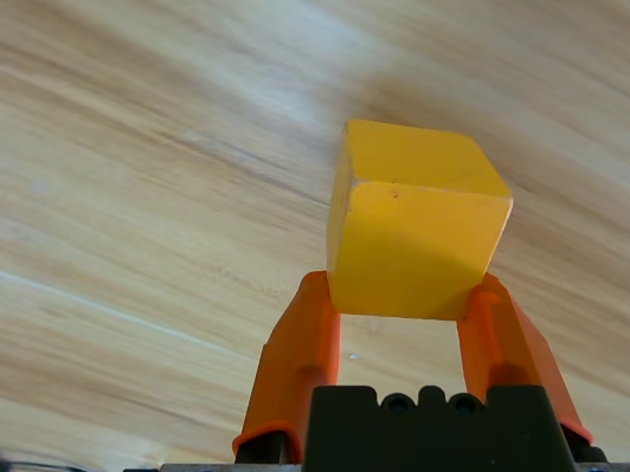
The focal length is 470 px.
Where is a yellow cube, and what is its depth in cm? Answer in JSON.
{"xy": [422, 205], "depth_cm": 10.5}
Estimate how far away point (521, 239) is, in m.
0.198
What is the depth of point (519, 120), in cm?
17.1
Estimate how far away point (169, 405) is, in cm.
25.5
